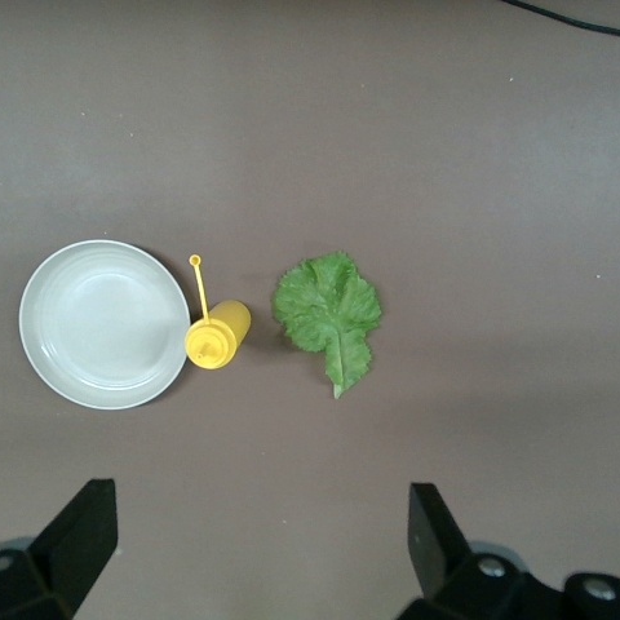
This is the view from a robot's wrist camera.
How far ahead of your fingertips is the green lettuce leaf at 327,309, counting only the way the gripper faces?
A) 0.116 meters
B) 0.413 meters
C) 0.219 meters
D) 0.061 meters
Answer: B
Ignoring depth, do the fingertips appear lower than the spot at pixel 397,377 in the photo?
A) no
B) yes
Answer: B
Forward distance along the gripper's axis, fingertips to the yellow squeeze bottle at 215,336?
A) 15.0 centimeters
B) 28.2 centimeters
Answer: B
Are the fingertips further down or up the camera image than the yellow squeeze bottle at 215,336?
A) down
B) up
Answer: A
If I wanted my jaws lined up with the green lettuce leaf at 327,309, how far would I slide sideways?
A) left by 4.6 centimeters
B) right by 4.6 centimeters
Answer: B
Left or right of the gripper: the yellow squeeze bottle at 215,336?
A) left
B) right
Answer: A
